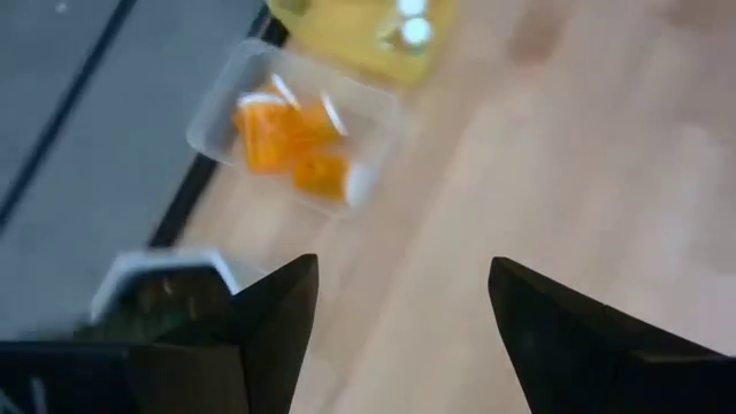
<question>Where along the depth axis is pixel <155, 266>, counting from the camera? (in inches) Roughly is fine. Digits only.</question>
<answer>10</answer>
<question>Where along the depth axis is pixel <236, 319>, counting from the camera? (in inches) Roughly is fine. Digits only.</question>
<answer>3</answer>
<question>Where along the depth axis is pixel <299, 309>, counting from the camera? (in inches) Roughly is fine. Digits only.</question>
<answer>3</answer>
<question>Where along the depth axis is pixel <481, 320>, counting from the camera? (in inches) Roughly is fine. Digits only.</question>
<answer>14</answer>
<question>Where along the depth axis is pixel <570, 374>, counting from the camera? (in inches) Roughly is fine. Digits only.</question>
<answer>3</answer>
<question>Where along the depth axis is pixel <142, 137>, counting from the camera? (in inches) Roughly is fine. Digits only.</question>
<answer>41</answer>
